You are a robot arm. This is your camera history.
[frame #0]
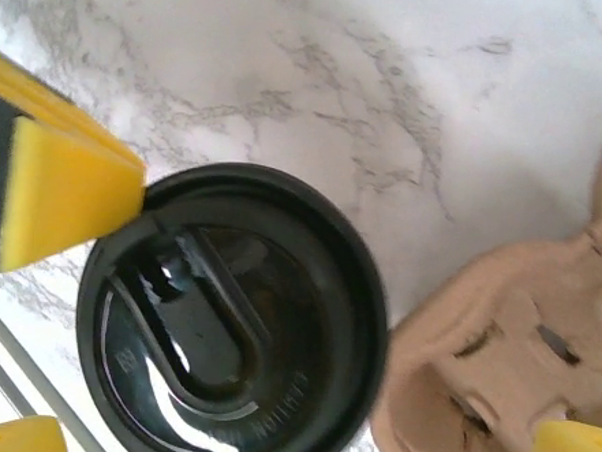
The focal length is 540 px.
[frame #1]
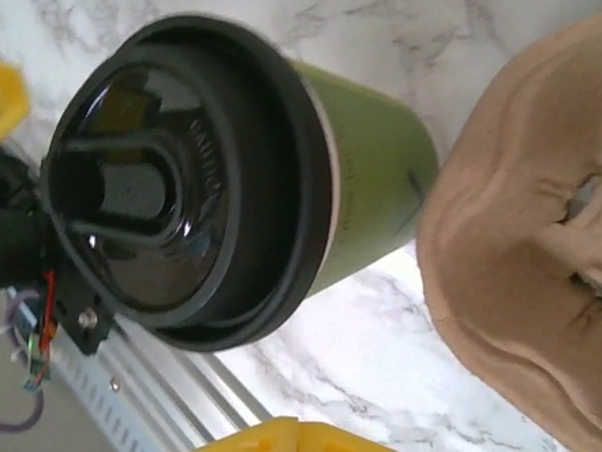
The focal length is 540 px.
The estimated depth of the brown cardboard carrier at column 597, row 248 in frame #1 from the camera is 17.1 cm.
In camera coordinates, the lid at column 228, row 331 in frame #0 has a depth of 13.1 cm.
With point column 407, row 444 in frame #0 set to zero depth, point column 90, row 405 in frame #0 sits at 8.4 cm.
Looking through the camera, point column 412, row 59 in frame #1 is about 21.9 cm away.
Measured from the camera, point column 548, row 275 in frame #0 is 18.9 cm away.
